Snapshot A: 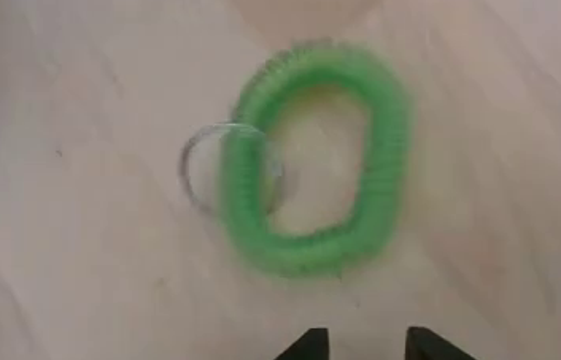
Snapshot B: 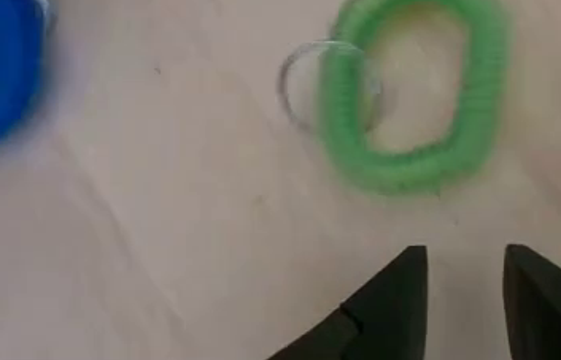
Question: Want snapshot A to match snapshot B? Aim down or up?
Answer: down

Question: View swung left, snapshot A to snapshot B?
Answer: yes

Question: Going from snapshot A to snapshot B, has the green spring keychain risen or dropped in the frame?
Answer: risen

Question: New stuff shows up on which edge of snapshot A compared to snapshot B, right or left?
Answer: right

